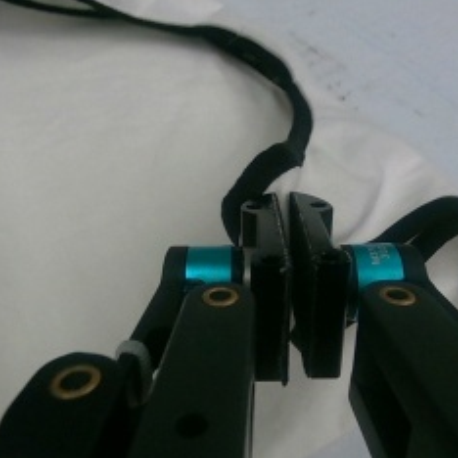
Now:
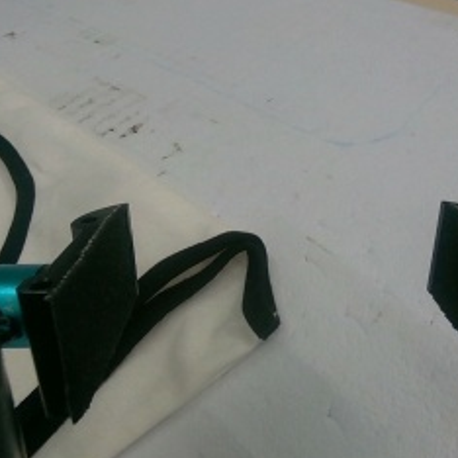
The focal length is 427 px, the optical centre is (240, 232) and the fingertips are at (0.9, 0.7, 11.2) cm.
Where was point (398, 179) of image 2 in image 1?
out of view
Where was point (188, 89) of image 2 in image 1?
[389, 69]
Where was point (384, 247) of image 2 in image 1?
out of view
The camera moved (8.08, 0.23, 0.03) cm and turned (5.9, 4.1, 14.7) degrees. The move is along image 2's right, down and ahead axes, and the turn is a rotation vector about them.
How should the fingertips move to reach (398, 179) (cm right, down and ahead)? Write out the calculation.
Same point in image 1: out of view, so can't triangulate
Depth ≈ 21.2 cm
Right of the camera = (x − centre x) × depth / focal length = (398 − 240) × 21.2 / 427 = 7.8 cm
Down from the camera = (y − centre y) × depth / focal length = (179 − 232) × 21.2 / 427 = -2.6 cm
Offset = (right, down, depth) − fingertips = (7.8, -2.6, 21.2) − (0.9, 0.7, 11.2) = (6.9, -3.3, 10.0) cm
Between the fingers? no
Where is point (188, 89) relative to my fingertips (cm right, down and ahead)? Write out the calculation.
Same point in image 1: (389, 69)
Lens distortion: small
With the camera's turn undone = (389, 69) rotated by (-5.9, -4.1, -14.7) degrees = (313, 93)
Parallax in x = 313 − 188 = 125 px
Pixels from centre = 313 − 240 = 73 px
Depth = (focal length × move right − pixels from centre × move ahead) / parallax = (427 × 8.08 − 73 × 0.03) / 125 = (3450.16 − 2.19) / 125 = 3447.97 / 125 = 27.6 cm
Right of the camera = (x − centre x) × depth / focal length = (188 − 240) × 27.6 / 427 = -3.4 cm
Down from the camera = (y − centre y) × depth / focal length = (89 − 232) × 27.6 / 427 = -9.2 cm
Offset = (right, down, depth) − fingertips = (-3.4, -9.2, 27.6) − (0.9, 0.7, 11.2) = (-4.3, -9.9, 16.4) cm
Between the fingers? no
